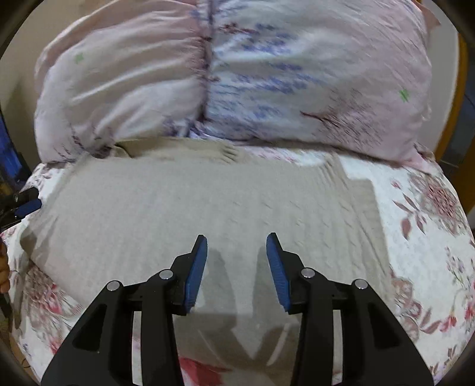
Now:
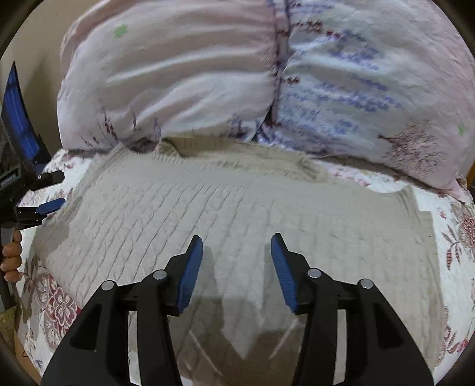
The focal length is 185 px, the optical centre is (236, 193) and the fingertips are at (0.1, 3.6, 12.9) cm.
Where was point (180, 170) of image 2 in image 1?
[134, 170]
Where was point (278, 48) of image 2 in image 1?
[205, 53]
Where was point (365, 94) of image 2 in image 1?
[278, 77]
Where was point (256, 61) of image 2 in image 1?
[184, 68]
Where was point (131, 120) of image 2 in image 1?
[92, 131]
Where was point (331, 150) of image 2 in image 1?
[259, 136]
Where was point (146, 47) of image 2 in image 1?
[98, 71]
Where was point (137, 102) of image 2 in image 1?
[95, 116]
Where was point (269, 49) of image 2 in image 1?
[195, 56]
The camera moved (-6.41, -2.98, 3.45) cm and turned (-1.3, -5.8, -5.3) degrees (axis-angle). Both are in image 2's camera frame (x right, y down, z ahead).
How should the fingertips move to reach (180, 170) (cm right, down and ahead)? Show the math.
In image 1: (134, 170)
Lens distortion: too large to triangulate
Estimated depth ≈ 21.6 cm
Right of the camera ≈ -6.9 cm
Down from the camera ≈ -2.8 cm
From the fingertips = (right, down, depth) − fingertips = (-6.9, -2.8, 21.6) − (0.1, 3.6, 12.9) = (-7.0, -6.4, 8.7) cm
Would closing now pinch that exact spot? no
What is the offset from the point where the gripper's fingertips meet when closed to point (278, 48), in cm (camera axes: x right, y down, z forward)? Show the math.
In image 1: (205, 53)
Lens distortion: too large to triangulate
Estimated depth ≈ 18.9 cm
Right of the camera ≈ 5.7 cm
Down from the camera ≈ -19.8 cm
From the fingertips = (right, down, depth) − fingertips = (5.7, -19.8, 18.9) − (0.1, 3.6, 12.9) = (5.6, -23.4, 6.0) cm
Would closing now pinch that exact spot? no
